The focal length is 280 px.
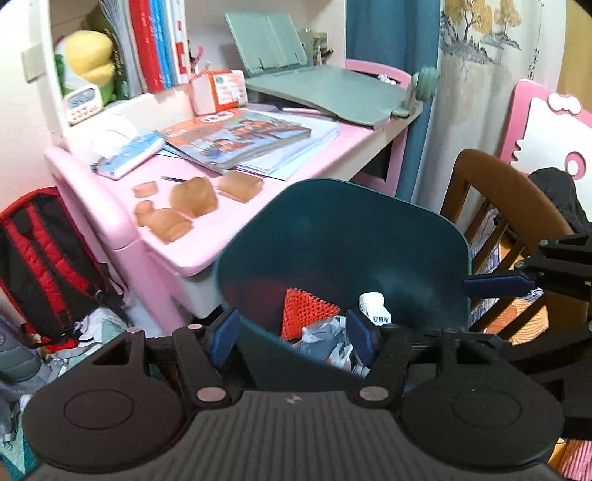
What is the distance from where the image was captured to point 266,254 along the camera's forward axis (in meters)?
0.320

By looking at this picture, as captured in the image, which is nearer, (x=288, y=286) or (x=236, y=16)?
(x=288, y=286)

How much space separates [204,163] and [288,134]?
0.141m

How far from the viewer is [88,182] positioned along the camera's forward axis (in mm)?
247

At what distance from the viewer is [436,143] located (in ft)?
3.429

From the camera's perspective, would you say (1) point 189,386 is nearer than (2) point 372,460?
No

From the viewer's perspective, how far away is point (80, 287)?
0.537 metres

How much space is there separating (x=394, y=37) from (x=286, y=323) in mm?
1148

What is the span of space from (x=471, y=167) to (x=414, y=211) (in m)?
0.225

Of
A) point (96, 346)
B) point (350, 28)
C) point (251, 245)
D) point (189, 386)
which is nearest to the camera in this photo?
point (189, 386)

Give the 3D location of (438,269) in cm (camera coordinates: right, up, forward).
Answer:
(18.4, -2.9, 31.5)

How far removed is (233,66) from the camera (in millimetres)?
789

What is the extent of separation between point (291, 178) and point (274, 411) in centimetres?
31.9

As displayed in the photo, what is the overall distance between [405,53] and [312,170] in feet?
3.181

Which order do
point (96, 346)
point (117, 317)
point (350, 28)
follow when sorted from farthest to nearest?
1. point (350, 28)
2. point (117, 317)
3. point (96, 346)

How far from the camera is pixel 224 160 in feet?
1.129

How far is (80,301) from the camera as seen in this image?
1.778 feet

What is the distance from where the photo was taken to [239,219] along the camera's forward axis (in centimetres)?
28.7

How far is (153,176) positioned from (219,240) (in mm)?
200

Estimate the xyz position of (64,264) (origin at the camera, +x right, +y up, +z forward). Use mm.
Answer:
(-547, -44, 496)

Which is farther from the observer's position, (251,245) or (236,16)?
(236,16)

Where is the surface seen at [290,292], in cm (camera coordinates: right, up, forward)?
(-0.4, -7.1, 41.9)

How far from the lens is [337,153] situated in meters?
0.416
